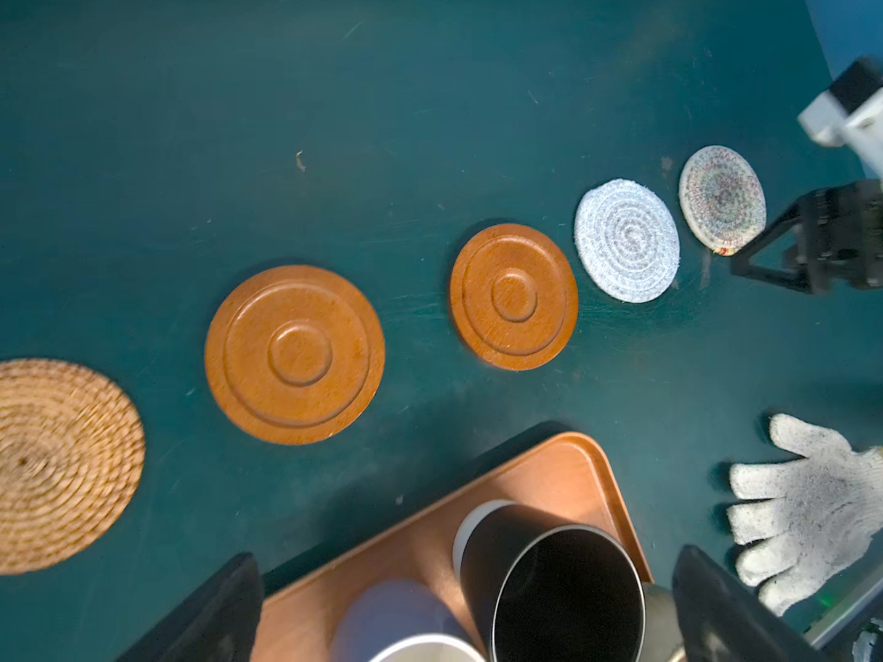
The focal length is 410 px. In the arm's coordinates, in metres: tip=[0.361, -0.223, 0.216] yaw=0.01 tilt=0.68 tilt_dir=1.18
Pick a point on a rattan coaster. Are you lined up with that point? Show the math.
Rattan coaster: pixel (18, 468)
Where the gripper would land if it went straight down: (370, 453)
Offset right in the picture ~ -0.188 m
Offset up in the picture ~ 0.001 m
Picture right, in the arm's axes = (cos(yaw), sin(yaw)) = (cos(0.01), sin(0.01)) = (1.000, 0.010)
Picture up, in the arm's axes = (-sin(yaw), cos(yaw)) = (-0.010, 1.000)
Move = offset right * picture right + offset up * picture up = -0.188 * (1.000, 0.010) + 0.001 * (-0.010, 1.000) = (-0.188, -0.001) m
Goal = tip + move = (0.361, -0.223) + (-0.188, -0.001) = (0.173, -0.224) m
Length of the move = sqrt((-0.188)**2 + (-0.001)**2) = 0.188 m
Lined up (within 0.02 m)? 0.188 >= 0.02, so no
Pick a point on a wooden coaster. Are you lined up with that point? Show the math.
Wooden coaster: pixel (294, 342)
Where the gripper would land if it went straight down: (370, 453)
Offset right in the picture ~ -0.052 m
Offset up in the picture ~ 0.068 m
Picture right, in the arm's axes = (cos(yaw), sin(yaw)) = (cos(0.01), sin(0.01)) = (1.000, 0.010)
Picture up, in the arm's axes = (-sin(yaw), cos(yaw)) = (-0.010, 1.000)
Move = offset right * picture right + offset up * picture up = -0.052 * (1.000, 0.010) + 0.068 * (-0.010, 1.000) = (-0.053, 0.067) m
Goal = tip + move = (0.361, -0.223) + (-0.053, 0.067) = (0.308, -0.156) m
Length of the move = sqrt((-0.053)**2 + 0.067**2) = 0.085 m
Lined up (within 0.02 m)? 0.085 >= 0.02, so no
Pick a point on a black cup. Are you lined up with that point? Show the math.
Black cup: pixel (548, 576)
Where the gripper would land if it went straight down: (370, 453)
Offset right in the picture ~ 0.120 m
Offset up in the picture ~ -0.078 m
Picture right, in the arm's axes = (cos(yaw), sin(yaw)) = (cos(0.01), sin(0.01)) = (1.000, 0.010)
Picture up, in the arm's axes = (-sin(yaw), cos(yaw)) = (-0.010, 1.000)
Move = offset right * picture right + offset up * picture up = 0.120 * (1.000, 0.010) + (-0.078) * (-0.010, 1.000) = (0.121, -0.077) m
Goal = tip + move = (0.361, -0.223) + (0.121, -0.077) = (0.482, -0.300) m
Length of the move = sqrt(0.121**2 + (-0.077)**2) = 0.143 m
Lined up (within 0.02 m)? 0.143 >= 0.02, so no
